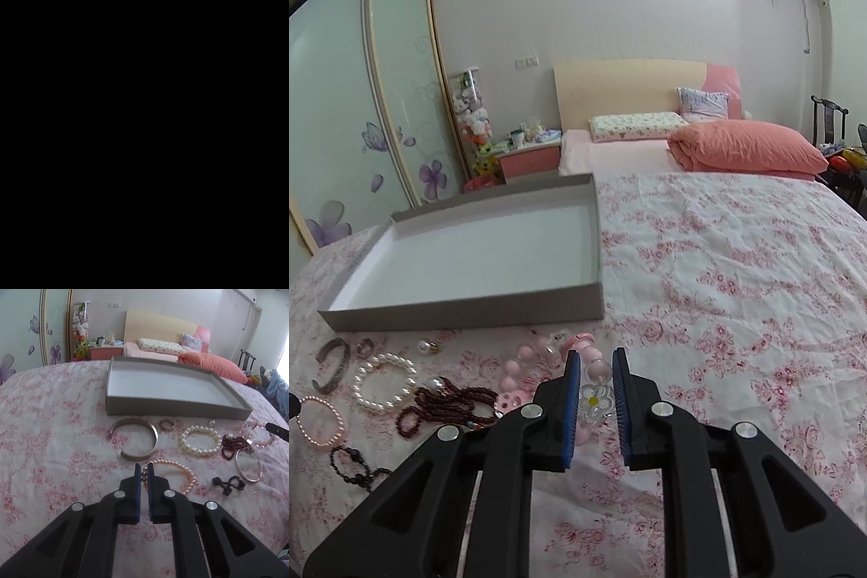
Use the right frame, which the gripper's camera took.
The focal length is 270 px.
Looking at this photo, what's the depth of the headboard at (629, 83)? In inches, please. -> 62.9 in.
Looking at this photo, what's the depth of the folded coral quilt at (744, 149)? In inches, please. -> 33.3 in.
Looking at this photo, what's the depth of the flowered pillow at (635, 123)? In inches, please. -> 59.7 in.
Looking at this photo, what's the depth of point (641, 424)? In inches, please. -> 2.7 in.
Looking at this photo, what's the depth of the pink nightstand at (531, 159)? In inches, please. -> 69.9 in.
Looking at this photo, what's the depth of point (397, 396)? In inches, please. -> 6.4 in.
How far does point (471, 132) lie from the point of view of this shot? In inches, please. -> 68.1 in.
